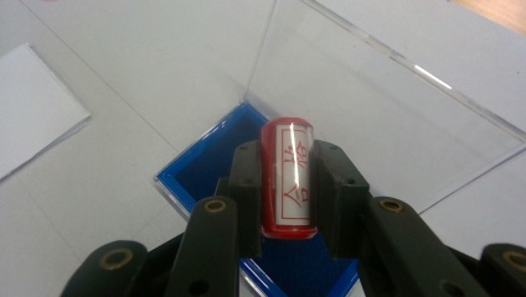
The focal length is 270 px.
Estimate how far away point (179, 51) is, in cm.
24.1
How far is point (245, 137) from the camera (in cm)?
19.1
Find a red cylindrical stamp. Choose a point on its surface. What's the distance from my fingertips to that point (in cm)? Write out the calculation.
Where the fingertips would meet: pixel (283, 163), depth ≈ 11.2 cm
Red cylindrical stamp: pixel (287, 139), depth ≈ 9.6 cm
Forward = object depth - fingertip depth = 9.6 - 11.2 = -1.6 cm
Right of the fingertips ≈ 0.0 cm
Down from the fingertips ≈ -1.0 cm
Straight-line distance = √(forward² + right² + down²) = √((-1.6)² + 0.0² + (-1.0)²) = 1.9 cm
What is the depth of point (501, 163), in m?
0.206
